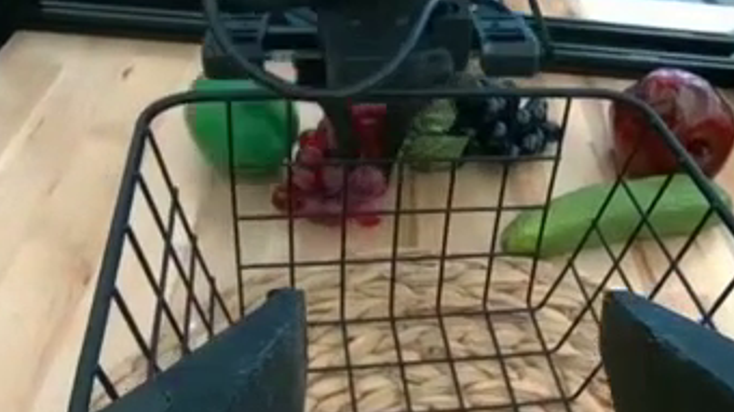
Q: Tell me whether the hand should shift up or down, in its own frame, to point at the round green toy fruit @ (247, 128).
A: Down
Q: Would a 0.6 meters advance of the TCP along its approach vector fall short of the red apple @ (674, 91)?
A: No
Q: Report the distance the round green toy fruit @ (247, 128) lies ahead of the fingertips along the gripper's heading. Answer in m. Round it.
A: Approximately 0.32 meters
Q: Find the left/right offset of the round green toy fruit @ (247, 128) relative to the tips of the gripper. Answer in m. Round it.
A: Left by 0.11 meters
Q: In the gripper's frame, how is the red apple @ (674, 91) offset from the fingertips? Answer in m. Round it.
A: Right by 0.17 meters, down by 0.04 meters and forward by 0.37 meters
